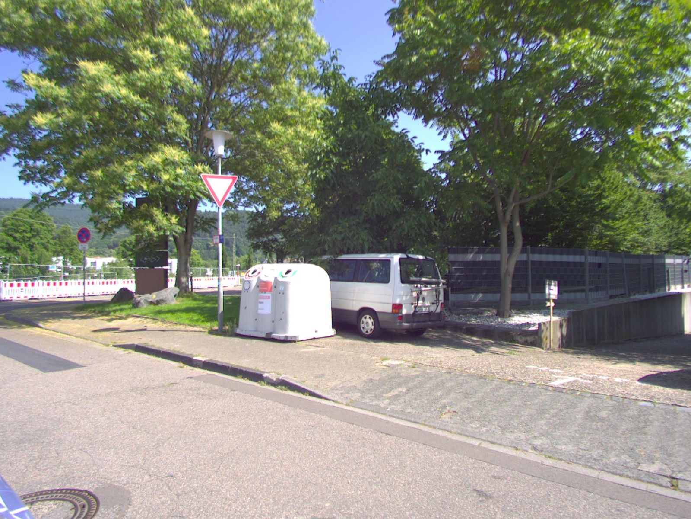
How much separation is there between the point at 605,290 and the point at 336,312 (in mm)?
11447

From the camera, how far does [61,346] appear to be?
8936 mm

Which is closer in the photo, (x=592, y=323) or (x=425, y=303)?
(x=425, y=303)

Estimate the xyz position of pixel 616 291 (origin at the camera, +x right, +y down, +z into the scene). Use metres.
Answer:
(10.42, 1.19, 17.14)

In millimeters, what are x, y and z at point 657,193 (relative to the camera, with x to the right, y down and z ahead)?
(35214, -7293, 50473)

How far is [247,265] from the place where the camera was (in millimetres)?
65111

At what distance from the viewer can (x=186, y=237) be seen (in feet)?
54.0

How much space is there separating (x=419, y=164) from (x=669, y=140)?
4.68 metres

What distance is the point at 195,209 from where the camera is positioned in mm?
17320

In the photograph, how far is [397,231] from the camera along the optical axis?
1060 cm

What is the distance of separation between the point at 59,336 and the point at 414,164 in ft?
31.9

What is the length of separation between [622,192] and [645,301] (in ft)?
45.9

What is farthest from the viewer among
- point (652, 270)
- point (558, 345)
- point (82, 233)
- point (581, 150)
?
point (652, 270)

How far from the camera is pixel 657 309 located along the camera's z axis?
1904cm

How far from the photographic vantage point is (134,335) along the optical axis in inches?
400

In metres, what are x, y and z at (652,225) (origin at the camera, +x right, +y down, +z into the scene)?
(20.78, -2.20, 30.20)

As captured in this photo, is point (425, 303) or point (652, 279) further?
point (652, 279)

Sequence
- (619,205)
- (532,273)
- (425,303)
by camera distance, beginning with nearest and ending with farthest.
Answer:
(425,303)
(532,273)
(619,205)

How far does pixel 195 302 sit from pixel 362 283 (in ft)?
27.6

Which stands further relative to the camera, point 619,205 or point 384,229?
point 619,205

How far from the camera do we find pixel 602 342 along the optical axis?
13.7 m

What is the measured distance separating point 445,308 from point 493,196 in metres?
3.85

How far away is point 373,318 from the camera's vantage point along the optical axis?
367 inches
